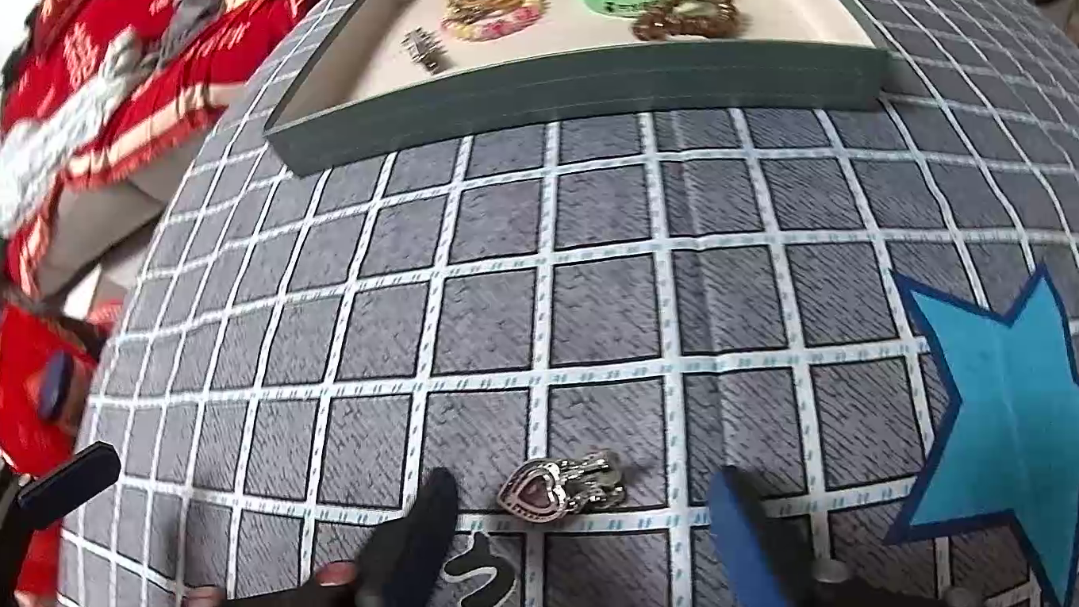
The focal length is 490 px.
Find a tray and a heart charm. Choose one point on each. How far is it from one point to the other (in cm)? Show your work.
Tray: at (580, 86), depth ≈ 17.4 cm
Heart charm: at (560, 487), depth ≈ 12.8 cm
Difference across the image ≈ 14.3 cm
Depth difference = 17.4 - 12.8 = 4.6 cm
Straight-line distance = √(difference across the image² + depth difference²) = √(14.3² + 4.6²) = 15.0 cm
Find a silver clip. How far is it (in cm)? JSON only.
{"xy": [423, 49], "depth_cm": 23.3}
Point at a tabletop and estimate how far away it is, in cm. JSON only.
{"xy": [612, 305], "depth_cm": 15.1}
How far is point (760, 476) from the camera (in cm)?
12.3
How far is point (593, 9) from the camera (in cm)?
22.6
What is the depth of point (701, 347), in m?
0.140
